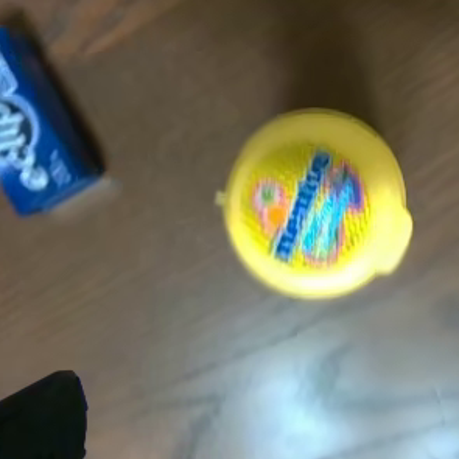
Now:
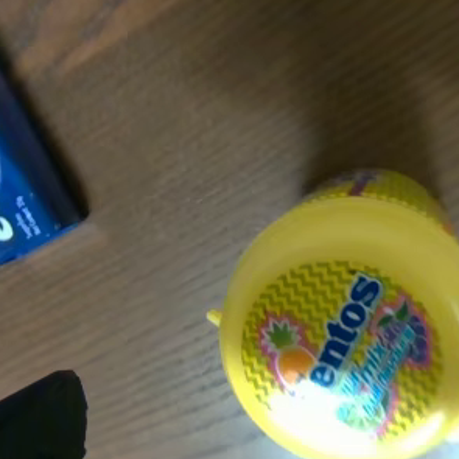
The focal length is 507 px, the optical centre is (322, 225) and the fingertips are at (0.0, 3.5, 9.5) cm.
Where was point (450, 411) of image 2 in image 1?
[379, 243]
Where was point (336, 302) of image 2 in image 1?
[302, 169]
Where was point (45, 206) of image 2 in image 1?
[73, 159]
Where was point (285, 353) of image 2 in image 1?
[269, 211]
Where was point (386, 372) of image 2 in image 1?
[335, 216]
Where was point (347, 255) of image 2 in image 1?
[308, 137]
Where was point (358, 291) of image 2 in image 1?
[316, 159]
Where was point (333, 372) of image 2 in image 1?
[301, 221]
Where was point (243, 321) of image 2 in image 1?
[241, 191]
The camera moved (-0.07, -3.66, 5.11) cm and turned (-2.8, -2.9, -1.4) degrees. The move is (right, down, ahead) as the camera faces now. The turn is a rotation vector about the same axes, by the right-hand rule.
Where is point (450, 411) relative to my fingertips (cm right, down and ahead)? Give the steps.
In image 1: (379, 243)
Lens distortion: small
With the camera's turn undone = (379, 243) rotated by (2.8, 2.9, 1.4) degrees = (405, 220)
Disparity in y = 220 - 411 = -191 px
Pixels from centre = 220 - 225 = -5 px
Depth = (focal length × move down - pixels from centre × move ahead) / disparity = (507 × (-3.66) - (-5) × 5.11) / (-191) = (-1855.62 - (-25.55)) / (-191) = -1830.07 / (-191) = 9.6 cm
Right of the camera = (x - centre x) × depth / focal length = (450 - 322) × 9.6 / 507 = 2.4 cm
Down from the camera = (y - centre y) × depth / focal length = (411 - 225) × 9.6 / 507 = 3.5 cm
Offset = (right, down, depth) - fingertips = (2.4, 3.5, 9.6) - (0.0, 3.5, 9.5) = (2.4, 0.0, 0.1) cm
Would the fingertips close on that exact spot? maybe
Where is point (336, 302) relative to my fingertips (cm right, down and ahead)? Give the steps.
In image 1: (302, 169)
Lens distortion: small
With the camera's turn undone = (302, 169) rotated by (2.8, 2.9, 1.4) degrees = (329, 144)
Disparity in y = 144 - 302 = -158 px
Pixels from centre = 144 - 225 = -81 px
Depth = (focal length × move down - pixels from centre × move ahead) / disparity = (507 × (-3.66) - (-81) × 5.11) / (-158) = (-1855.62 - (-413.91)) / (-158) = -1441.71 / (-158) = 9.1 cm
Right of the camera = (x - centre x) × depth / focal length = (336 - 322) × 9.1 / 507 = 0.3 cm
Down from the camera = (y - centre y) × depth / focal length = (302 - 225) × 9.1 / 507 = 1.4 cm
Offset = (right, down, depth) - fingertips = (0.3, 1.4, 9.1) - (0.0, 3.5, 9.5) = (0.3, -2.1, -0.4) cm
Would the fingertips close on that exact spot? no
